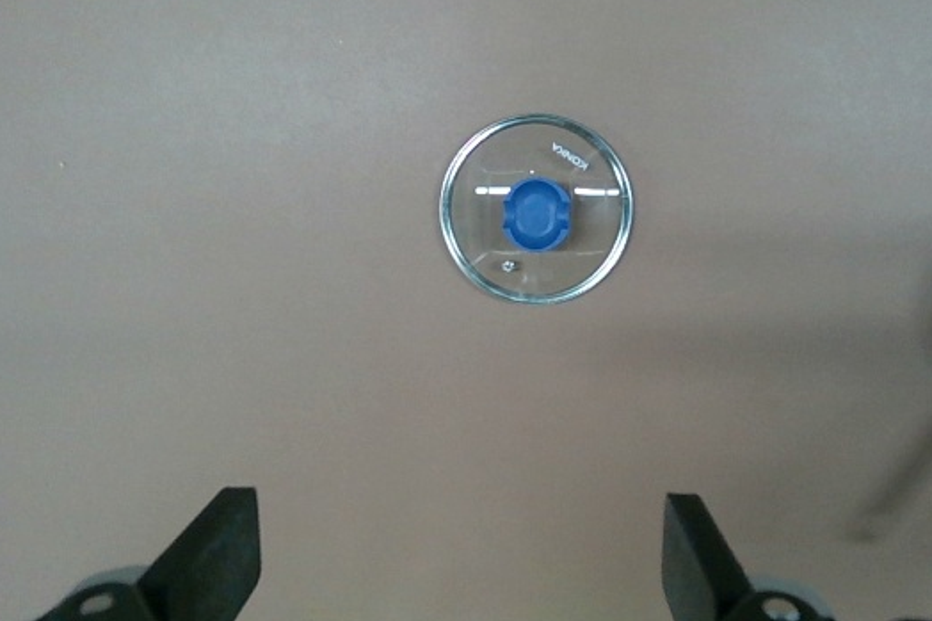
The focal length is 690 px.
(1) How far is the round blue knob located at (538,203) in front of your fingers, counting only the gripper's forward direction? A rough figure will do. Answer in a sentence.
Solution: The axial distance from the jaws to the round blue knob located at (538,203) is 42cm.
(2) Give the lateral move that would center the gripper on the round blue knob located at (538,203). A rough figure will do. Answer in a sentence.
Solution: Taken left-right from the claw, the round blue knob located at (538,203) is located 4cm right.
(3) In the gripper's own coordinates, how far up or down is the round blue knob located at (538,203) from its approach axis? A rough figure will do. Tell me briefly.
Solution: Move the gripper 8cm up.
